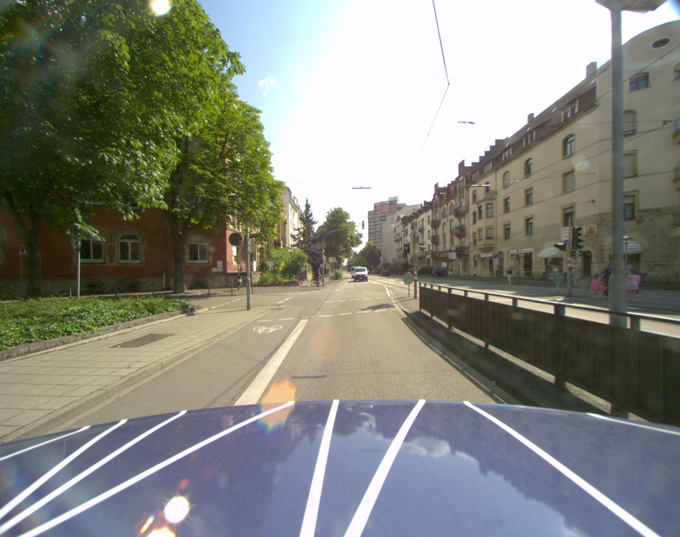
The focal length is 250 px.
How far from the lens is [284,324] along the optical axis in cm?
827

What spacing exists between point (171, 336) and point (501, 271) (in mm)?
39420

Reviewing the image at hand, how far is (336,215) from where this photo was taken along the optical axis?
4406cm

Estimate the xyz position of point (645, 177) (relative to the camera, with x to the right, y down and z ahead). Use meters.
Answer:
(24.38, -7.23, 20.75)

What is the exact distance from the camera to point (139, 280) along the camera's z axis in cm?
1851

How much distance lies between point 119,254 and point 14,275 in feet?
16.2

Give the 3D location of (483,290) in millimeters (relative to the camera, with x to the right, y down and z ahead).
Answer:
(9838, 1549, 17551)

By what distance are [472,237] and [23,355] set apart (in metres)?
47.4

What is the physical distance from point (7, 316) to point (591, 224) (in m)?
33.6

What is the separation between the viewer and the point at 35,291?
520 inches

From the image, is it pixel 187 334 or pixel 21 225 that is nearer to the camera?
pixel 187 334

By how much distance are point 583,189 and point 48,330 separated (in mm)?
34621

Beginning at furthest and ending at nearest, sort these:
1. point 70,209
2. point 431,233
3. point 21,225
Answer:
point 431,233 → point 21,225 → point 70,209

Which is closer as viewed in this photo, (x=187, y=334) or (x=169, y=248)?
(x=187, y=334)

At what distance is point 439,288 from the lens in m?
20.8

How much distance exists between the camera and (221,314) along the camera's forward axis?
404 inches

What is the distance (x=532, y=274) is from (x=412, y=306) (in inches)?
958

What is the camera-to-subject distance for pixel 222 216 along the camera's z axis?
19112 millimetres

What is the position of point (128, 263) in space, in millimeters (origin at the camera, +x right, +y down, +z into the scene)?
(-15486, -321, 18372)

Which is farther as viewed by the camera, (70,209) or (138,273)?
(138,273)

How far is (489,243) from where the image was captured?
36.4 metres

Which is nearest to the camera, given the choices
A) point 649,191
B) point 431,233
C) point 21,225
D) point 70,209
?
point 70,209

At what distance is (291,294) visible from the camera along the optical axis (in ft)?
60.0
